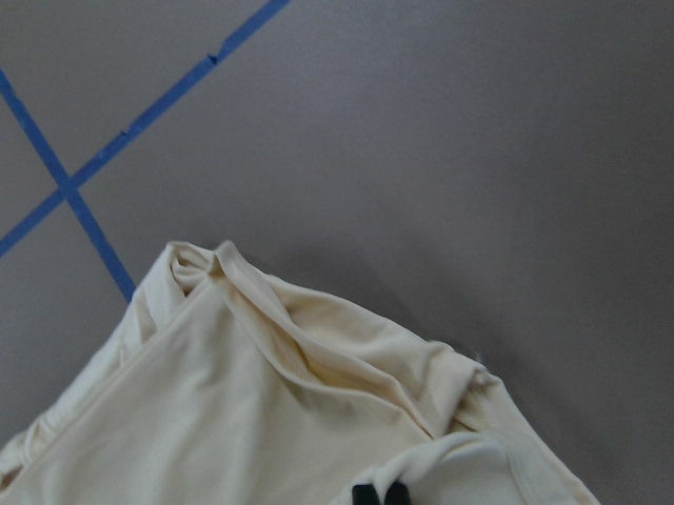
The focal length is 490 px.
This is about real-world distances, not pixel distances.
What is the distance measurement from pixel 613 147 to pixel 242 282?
0.201 metres

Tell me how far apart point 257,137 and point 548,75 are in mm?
166

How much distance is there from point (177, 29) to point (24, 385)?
0.808 ft

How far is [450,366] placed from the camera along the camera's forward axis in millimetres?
236

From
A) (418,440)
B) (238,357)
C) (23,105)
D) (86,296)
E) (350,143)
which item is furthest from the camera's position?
(23,105)

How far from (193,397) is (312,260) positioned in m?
0.097

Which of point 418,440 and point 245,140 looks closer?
point 418,440

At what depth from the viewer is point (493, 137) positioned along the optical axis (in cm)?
26.2

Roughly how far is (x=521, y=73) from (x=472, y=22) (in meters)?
0.041

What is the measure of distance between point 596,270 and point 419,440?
0.121 metres

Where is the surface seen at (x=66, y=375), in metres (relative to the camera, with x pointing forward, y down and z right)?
(0.299, 0.076, -0.167)

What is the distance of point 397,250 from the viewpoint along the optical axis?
0.873 ft

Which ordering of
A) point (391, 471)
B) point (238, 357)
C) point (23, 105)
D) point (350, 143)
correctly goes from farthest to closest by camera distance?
1. point (23, 105)
2. point (350, 143)
3. point (238, 357)
4. point (391, 471)

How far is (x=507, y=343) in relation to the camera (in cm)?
24.7

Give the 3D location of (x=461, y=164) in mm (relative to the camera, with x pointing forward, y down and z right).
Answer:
(264, -47, 67)

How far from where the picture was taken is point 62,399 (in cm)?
27.9

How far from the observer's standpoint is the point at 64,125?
0.324 metres

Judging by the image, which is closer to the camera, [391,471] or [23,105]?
[391,471]

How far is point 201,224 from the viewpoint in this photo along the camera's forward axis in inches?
11.48

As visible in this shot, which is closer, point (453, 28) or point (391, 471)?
point (391, 471)

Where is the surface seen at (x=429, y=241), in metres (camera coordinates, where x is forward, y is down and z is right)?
(0.263, -0.005, 0.049)

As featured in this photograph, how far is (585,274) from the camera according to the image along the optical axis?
0.243 metres

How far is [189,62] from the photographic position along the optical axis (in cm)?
30.9
